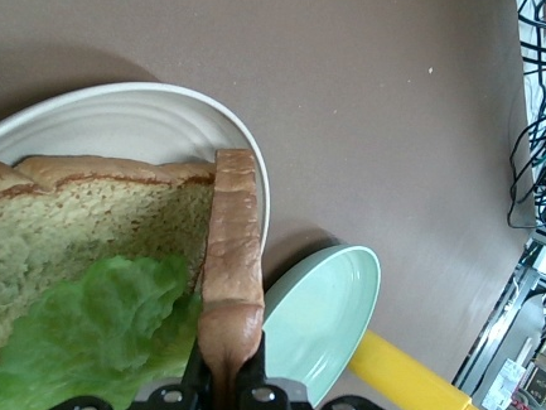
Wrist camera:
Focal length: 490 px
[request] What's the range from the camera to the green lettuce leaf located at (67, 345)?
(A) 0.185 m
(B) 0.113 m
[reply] (A)
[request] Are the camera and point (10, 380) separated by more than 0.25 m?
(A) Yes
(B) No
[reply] (B)
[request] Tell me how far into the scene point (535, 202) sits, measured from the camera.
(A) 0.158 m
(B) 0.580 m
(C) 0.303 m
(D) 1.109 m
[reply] (D)
